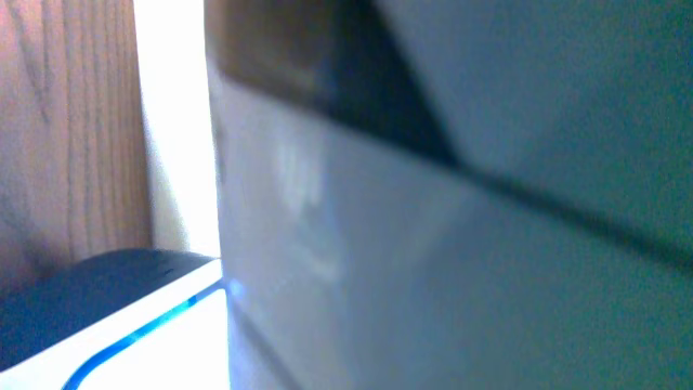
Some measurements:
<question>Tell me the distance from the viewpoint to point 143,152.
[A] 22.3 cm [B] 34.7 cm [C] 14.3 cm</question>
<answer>[A]</answer>
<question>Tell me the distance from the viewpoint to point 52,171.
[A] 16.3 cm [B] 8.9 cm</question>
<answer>[A]</answer>
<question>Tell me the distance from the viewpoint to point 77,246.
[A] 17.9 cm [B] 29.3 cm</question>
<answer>[A]</answer>
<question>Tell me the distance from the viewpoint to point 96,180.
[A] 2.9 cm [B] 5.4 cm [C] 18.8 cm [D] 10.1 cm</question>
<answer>[C]</answer>
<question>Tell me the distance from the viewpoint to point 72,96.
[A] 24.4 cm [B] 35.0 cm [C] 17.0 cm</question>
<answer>[C]</answer>
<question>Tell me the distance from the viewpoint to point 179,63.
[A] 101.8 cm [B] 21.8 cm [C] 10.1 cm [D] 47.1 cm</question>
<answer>[B]</answer>
